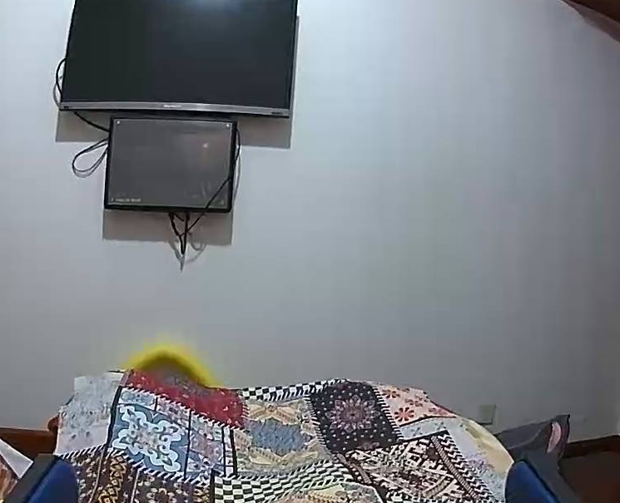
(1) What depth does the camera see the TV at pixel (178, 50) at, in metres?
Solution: Looks like 1.494 metres.
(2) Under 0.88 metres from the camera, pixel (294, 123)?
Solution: Nope.
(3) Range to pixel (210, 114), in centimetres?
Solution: About 155.4 centimetres from the camera.
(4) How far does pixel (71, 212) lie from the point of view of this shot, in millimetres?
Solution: Roughly 1521 millimetres.
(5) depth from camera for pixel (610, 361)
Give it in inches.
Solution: It's 79.8 inches away.
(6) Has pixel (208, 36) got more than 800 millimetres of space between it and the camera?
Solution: Yep.
